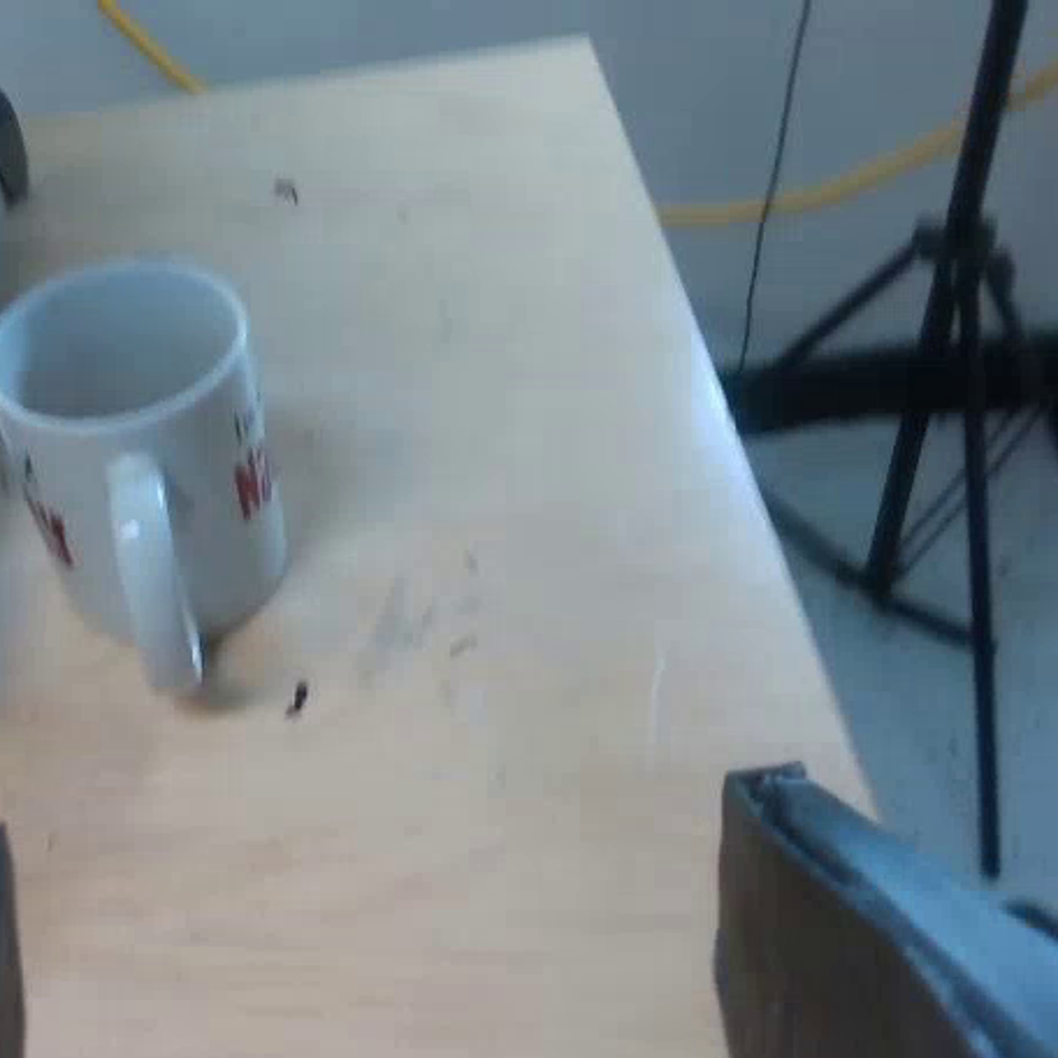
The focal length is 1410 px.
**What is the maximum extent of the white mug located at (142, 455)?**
14 centimeters

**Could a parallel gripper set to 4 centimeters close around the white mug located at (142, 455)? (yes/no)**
no

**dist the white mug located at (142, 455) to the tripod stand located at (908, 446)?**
106 centimeters

